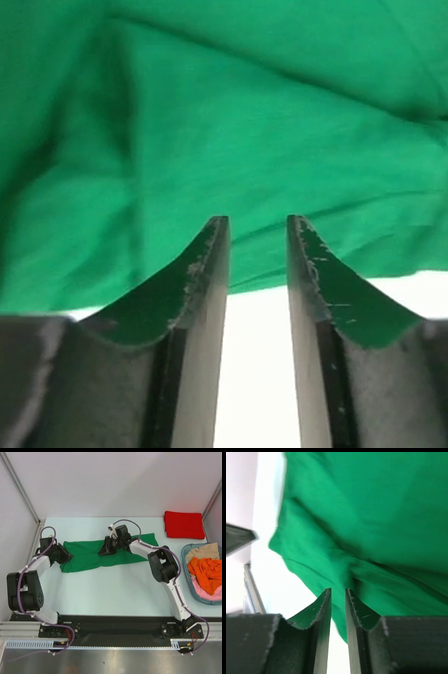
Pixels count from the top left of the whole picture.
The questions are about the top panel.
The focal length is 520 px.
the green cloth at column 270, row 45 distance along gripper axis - 0.093m
